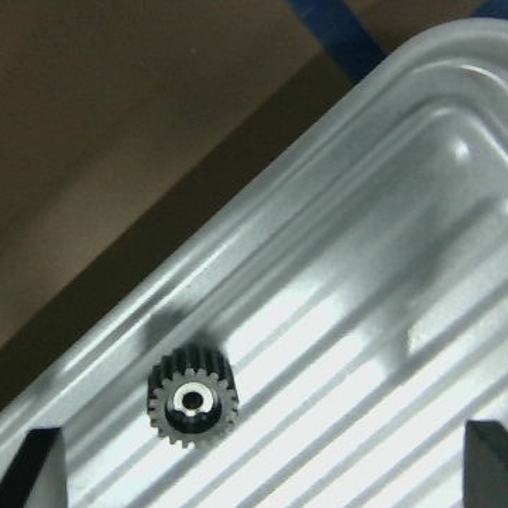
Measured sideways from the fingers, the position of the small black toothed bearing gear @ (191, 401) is 1.7 centimetres to the left.
